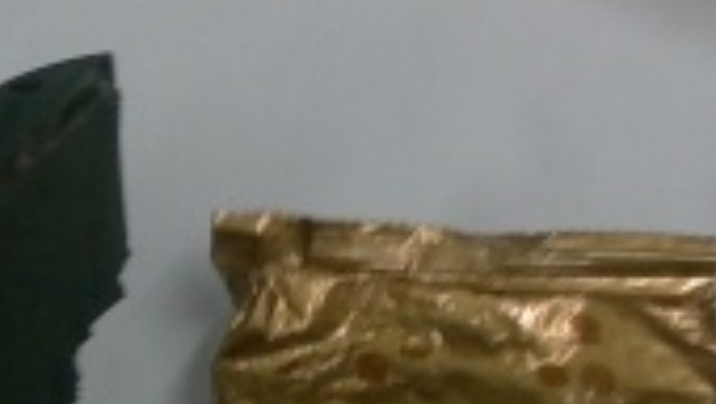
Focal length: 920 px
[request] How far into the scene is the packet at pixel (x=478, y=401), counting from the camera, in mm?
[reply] About 157 mm.
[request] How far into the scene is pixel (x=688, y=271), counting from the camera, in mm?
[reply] About 174 mm.
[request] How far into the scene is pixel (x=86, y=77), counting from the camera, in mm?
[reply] About 90 mm.
